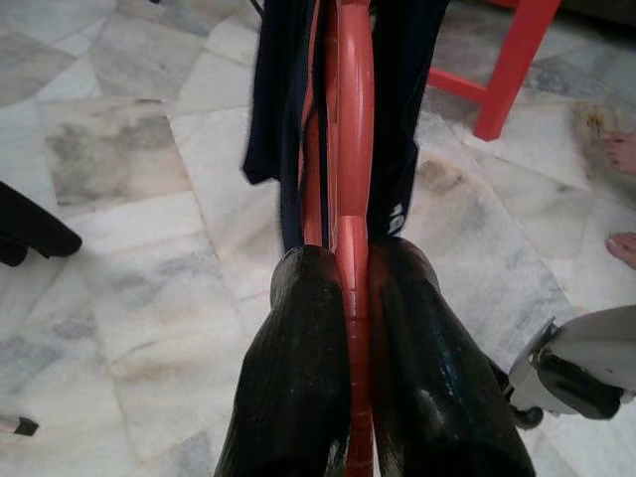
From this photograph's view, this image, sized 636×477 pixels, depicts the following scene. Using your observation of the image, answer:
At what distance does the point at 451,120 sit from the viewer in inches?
39.85

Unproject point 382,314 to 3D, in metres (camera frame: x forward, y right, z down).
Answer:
(0.069, 0.010, 0.013)

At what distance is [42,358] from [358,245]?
95.9 cm

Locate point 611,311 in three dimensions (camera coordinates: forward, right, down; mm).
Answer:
(360, 262, 67)

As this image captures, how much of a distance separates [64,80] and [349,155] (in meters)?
1.284

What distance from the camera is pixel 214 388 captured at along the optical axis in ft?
2.556

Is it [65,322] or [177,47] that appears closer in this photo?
[65,322]

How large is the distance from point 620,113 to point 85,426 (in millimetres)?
1411

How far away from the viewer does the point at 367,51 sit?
8.9 centimetres

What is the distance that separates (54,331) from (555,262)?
1.079m

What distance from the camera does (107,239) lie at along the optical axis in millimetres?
902

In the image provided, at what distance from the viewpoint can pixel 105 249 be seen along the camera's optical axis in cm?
89.4

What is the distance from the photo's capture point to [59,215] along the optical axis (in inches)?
36.66

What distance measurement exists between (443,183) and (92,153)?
0.863 m

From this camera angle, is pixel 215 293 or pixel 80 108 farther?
pixel 80 108

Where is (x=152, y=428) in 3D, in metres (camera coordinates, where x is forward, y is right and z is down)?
(0.754, -0.321, 0.362)

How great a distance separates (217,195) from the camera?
36.70 inches

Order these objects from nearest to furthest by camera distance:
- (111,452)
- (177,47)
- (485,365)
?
(485,365)
(111,452)
(177,47)

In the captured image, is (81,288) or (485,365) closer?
(485,365)

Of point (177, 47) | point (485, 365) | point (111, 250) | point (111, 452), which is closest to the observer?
point (485, 365)

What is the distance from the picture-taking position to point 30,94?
1.067m

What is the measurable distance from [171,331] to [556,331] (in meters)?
0.691

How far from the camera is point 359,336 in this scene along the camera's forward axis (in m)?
0.077
